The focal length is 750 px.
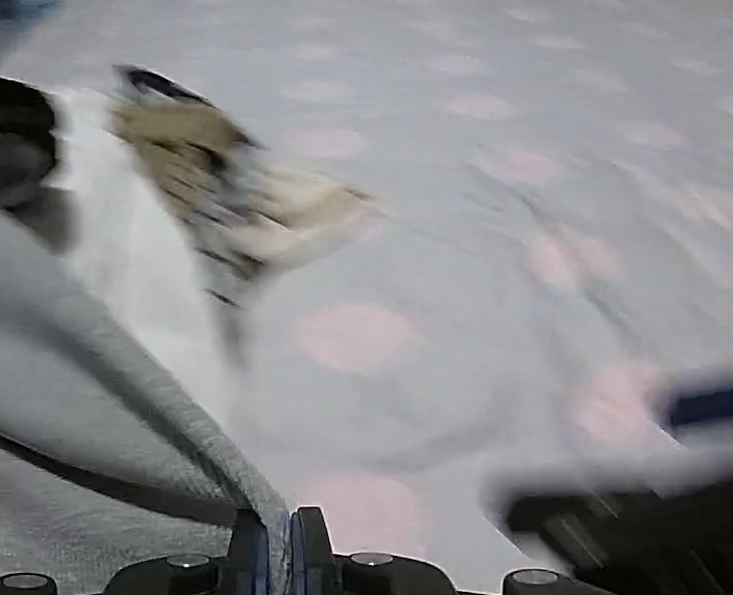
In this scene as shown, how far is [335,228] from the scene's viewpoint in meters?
0.552

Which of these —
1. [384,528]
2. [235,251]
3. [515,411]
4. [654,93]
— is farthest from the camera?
[654,93]

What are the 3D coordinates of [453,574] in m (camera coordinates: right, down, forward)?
(0.042, 0.125, 0.325)

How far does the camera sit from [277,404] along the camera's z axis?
41.4 centimetres

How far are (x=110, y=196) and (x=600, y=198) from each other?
38.2cm

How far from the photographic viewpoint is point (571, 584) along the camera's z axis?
93mm

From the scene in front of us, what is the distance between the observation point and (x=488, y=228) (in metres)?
0.549

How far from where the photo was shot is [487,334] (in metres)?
0.455

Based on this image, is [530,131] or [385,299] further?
[530,131]

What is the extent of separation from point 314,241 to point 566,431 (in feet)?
0.770

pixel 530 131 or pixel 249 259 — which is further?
pixel 530 131

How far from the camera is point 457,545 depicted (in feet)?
1.106

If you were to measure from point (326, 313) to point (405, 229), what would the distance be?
111 millimetres

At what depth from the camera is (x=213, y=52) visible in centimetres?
92.8

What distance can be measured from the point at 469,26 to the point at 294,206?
0.535m

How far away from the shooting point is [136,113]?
472 millimetres

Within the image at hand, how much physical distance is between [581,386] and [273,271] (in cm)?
22.4

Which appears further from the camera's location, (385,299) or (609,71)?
(609,71)

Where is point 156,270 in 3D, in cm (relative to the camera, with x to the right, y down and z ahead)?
(-10.4, -1.4, 36.4)

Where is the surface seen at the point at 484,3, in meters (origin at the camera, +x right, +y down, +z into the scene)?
(0.183, -0.438, 1.050)

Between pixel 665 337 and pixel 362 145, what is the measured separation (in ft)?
1.112

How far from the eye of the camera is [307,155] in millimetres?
658

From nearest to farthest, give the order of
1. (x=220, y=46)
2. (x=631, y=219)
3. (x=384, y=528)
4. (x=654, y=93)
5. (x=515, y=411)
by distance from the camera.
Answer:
(x=384, y=528)
(x=515, y=411)
(x=631, y=219)
(x=654, y=93)
(x=220, y=46)
